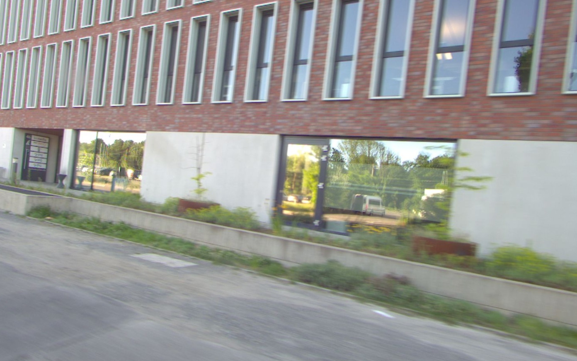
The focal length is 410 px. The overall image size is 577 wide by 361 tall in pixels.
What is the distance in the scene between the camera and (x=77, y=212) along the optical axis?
1212 cm

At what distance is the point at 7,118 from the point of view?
67.9ft

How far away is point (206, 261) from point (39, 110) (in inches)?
628

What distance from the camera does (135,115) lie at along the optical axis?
15.6 metres

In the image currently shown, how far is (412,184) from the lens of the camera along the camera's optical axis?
10565mm

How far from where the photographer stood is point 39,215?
11085 millimetres

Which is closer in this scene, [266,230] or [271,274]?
[271,274]

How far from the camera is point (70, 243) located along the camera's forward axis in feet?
27.5

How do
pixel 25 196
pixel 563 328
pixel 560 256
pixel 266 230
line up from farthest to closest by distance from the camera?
pixel 25 196 > pixel 266 230 > pixel 560 256 > pixel 563 328

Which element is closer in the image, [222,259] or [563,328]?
[563,328]

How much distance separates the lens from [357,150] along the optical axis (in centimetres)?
1712

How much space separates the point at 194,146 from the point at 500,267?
9.88 meters

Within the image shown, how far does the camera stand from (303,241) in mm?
8926

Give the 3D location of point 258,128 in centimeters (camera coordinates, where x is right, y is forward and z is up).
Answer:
(-95, 1266, 155)

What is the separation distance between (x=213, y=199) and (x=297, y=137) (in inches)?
137

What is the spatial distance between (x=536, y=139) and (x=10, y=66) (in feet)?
78.9

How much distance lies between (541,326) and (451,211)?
2559 millimetres

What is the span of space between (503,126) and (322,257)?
16.4 feet

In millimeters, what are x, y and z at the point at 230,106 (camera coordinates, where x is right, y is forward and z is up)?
(-1912, 13324, 2328)

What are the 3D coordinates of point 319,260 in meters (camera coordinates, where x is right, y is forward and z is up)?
(0.60, 8.07, -1.52)

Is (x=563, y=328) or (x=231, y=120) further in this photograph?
(x=231, y=120)

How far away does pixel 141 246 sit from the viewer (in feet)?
29.2

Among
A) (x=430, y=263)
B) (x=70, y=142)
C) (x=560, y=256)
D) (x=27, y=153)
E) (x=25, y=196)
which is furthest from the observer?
(x=27, y=153)
